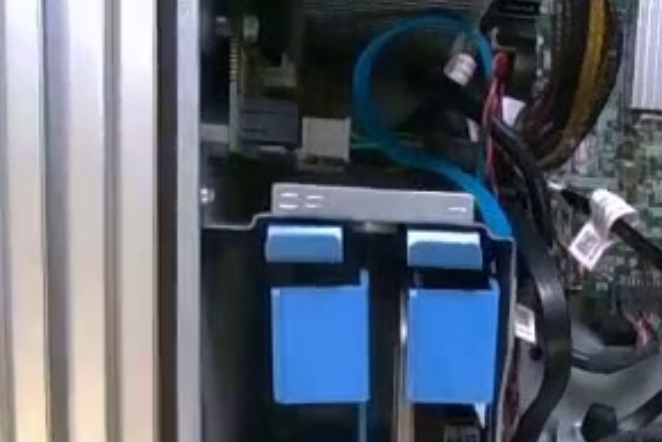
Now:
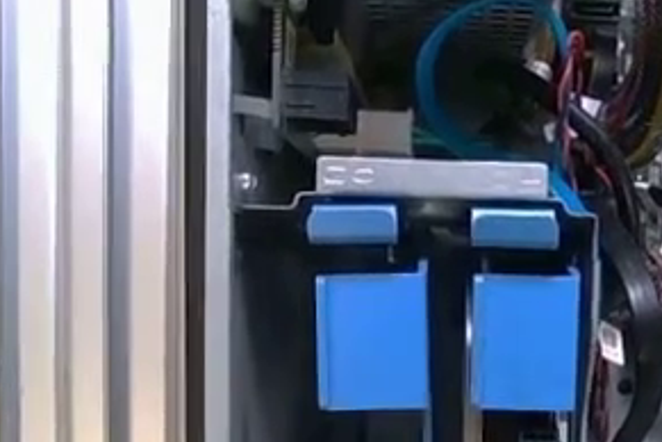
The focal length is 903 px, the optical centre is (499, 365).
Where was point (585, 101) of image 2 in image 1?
[506, 106]
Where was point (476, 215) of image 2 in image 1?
[411, 238]
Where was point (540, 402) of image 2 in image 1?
[463, 396]
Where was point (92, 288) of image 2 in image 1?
[31, 252]
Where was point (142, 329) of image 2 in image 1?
[81, 292]
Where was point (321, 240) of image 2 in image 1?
[277, 259]
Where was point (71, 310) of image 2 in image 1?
[11, 274]
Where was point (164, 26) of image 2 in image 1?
out of view
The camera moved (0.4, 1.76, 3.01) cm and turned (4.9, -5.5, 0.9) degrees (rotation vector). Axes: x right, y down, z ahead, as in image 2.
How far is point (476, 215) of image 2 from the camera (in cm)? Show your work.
Same point in image 1: (411, 238)
Lens distortion: small
Corrected for the turn = (411, 238) rotated by (-4.9, 5.5, -0.9) degrees = (497, 317)
Shift in y = 317 - 215 = 102 px
Pixels from centre = 317 - 365 = -48 px
Depth = (focal length · move down - pixels from centre · move ahead) / shift = (903 · 1.76 - (-48) · 3.01) / 102 = (1589.28 - (-144.48)) / 102 = 1733.76 / 102 = 17.0 cm
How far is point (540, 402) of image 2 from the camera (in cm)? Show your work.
Same point in image 1: (463, 396)
Lens distortion: small
Corrected for the turn = (463, 396) rotated by (-4.9, 5.5, -0.9) degrees = (551, 474)
Shift in y = 474 - 402 = 72 px
Pixels from centre = 474 - 365 = 109 px
Depth = (focal length · move down - pixels from centre · move ahead) / shift = (903 · 1.76 - 109 · 3.01) / 72 = (1589.28 - 328.09) / 72 = 1261.19 / 72 = 17.5 cm
